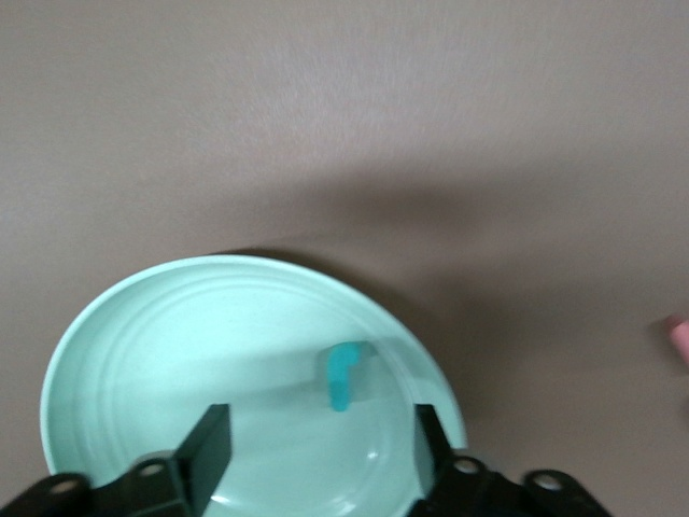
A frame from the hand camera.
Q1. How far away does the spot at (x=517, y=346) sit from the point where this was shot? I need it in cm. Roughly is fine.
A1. Its depth is about 20 centimetres.

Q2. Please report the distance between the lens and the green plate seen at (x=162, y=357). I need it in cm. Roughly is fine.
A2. 20 centimetres.

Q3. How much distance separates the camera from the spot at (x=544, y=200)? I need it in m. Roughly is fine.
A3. About 0.18 metres from the camera.

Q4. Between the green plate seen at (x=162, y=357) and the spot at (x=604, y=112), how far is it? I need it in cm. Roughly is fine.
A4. The distance is about 23 centimetres.

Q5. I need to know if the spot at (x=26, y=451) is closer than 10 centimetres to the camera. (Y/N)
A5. N

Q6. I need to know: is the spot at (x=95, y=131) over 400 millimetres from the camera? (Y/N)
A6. N

